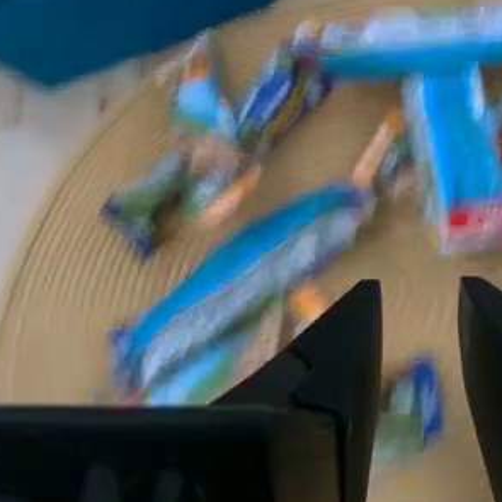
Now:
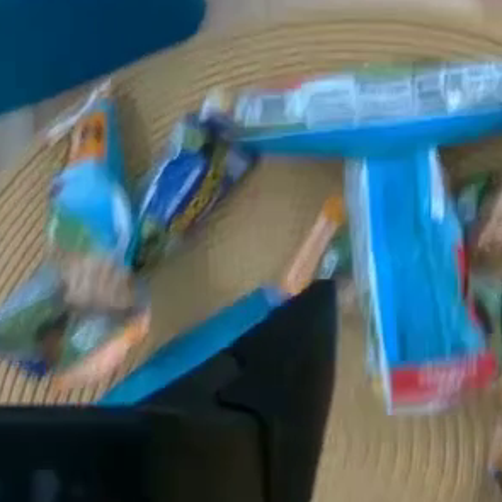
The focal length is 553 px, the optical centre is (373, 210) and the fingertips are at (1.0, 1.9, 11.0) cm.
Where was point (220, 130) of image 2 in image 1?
[307, 56]
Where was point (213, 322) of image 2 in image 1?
[297, 203]
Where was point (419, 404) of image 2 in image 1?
[468, 238]
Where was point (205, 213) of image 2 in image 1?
[289, 125]
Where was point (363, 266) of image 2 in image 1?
[421, 149]
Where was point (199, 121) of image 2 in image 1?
[291, 48]
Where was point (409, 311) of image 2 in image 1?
[461, 169]
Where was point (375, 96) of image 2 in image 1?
[430, 26]
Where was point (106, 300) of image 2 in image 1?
[225, 161]
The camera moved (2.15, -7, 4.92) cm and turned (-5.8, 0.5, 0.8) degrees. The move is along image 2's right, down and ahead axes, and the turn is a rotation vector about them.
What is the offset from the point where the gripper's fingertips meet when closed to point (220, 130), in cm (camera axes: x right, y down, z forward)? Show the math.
Match in image 1: (307, 56)
Lens distortion: small
With the camera's turn undone = (307, 56) rotated by (5.8, -0.5, -0.8) degrees = (297, -5)
Shift in y = -5 − 130 = -135 px
Pixels from centre = -5 − 210 = -215 px
Depth = (focal length × move down − pixels from centre × move ahead) / shift = (553 × (-7) − (-215) × 4.92) / (-135) = (-3871 − (-1057.8)) / (-135) = -2813.2 / (-135) = 20.8 cm
Right of the camera = (x − centre x) × depth / focal length = (220 − 373) × 20.8 / 553 = -5.8 cm
Down from the camera = (y − centre y) × depth / focal length = (130 − 210) × 20.8 / 553 = -3.0 cm
Offset = (right, down, depth) − fingertips = (-5.8, -3.0, 20.8) − (1.0, 1.9, 11.0) = (-6.8, -4.9, 9.8) cm
Would closing now pinch that exact spot? no
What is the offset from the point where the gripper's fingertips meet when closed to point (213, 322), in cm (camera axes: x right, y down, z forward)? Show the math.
Match in image 1: (297, 203)
Lens distortion: small
With the camera's turn undone = (297, 203) rotated by (5.8, -0.5, -0.8) degrees = (291, 148)
Shift in y = 148 − 322 = -174 px
Pixels from centre = 148 − 210 = -62 px
Depth = (focal length × move down − pixels from centre × move ahead) / shift = (553 × (-7) − (-62) × 4.92) / (-174) = (-3871 − (-305.04)) / (-174) = -3565.96 / (-174) = 20.5 cm
Right of the camera = (x − centre x) × depth / focal length = (213 − 373) × 20.5 / 553 = -5.9 cm
Down from the camera = (y − centre y) × depth / focal length = (322 − 210) × 20.5 / 553 = 4.2 cm
Offset = (right, down, depth) − fingertips = (-5.9, 4.2, 20.5) − (1.0, 1.9, 11.0) = (-6.9, 2.3, 9.5) cm
Would closing now pinch that exact spot? no
